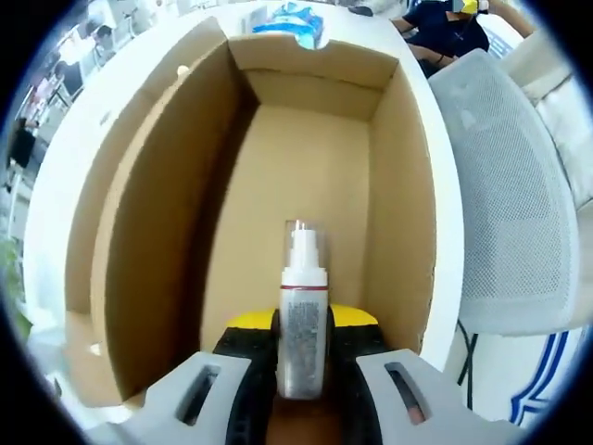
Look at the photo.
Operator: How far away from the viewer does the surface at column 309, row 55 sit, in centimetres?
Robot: The camera is 12.3 cm from the surface at column 309, row 55.
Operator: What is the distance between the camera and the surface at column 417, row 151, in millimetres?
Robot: I'd say 95 mm.
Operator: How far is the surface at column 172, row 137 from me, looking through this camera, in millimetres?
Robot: The camera is 97 mm from the surface at column 172, row 137.
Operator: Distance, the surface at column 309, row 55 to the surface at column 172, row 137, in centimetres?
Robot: I'd say 12.8 cm.
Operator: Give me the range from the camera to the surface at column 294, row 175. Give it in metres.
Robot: It's 0.170 m away.
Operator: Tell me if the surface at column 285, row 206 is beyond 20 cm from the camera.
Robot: no
